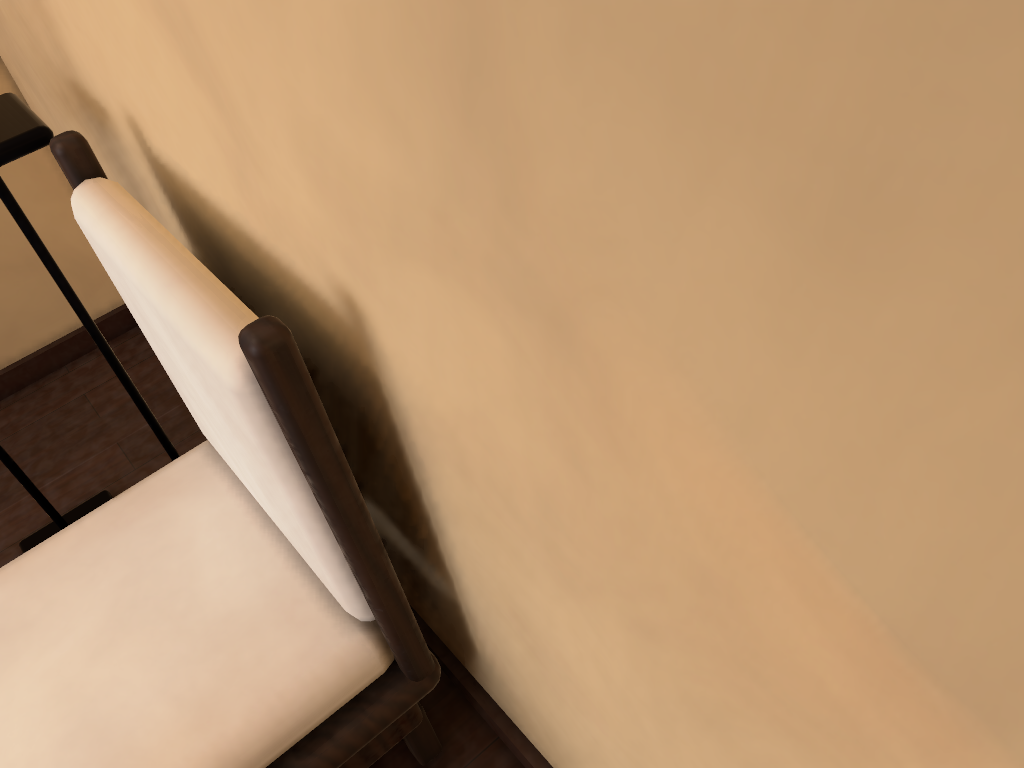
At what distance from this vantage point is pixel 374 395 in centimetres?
129.4

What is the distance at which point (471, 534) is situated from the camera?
1291 millimetres

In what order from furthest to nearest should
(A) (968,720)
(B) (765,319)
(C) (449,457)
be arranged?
1. (C) (449,457)
2. (A) (968,720)
3. (B) (765,319)

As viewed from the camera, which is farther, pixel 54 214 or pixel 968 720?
pixel 54 214

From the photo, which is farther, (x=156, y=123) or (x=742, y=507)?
(x=156, y=123)

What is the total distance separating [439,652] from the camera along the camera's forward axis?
203.1 cm

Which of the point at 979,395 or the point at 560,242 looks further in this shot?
the point at 560,242

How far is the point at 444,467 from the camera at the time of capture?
1.207m

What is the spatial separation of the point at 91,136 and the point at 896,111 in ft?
6.897

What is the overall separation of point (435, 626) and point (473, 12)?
5.458ft

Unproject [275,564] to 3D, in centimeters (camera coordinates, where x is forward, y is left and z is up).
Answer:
(170.7, 46.4, -35.4)

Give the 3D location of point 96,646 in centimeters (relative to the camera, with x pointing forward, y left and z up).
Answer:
(163.3, 78.0, -49.2)

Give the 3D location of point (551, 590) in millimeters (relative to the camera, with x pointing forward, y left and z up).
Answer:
(1126, -51, -267)

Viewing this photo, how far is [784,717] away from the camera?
2.543 feet

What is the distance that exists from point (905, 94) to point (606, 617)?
30.13 inches

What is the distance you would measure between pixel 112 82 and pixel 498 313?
3.708 feet

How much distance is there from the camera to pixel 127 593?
1709 millimetres

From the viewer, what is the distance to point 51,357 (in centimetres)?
309.3

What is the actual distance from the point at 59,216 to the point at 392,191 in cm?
253.6

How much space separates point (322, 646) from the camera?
5.133ft

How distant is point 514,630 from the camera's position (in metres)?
1.411

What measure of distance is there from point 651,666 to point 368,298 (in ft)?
1.782

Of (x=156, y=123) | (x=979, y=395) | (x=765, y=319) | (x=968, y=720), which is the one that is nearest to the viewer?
(x=979, y=395)
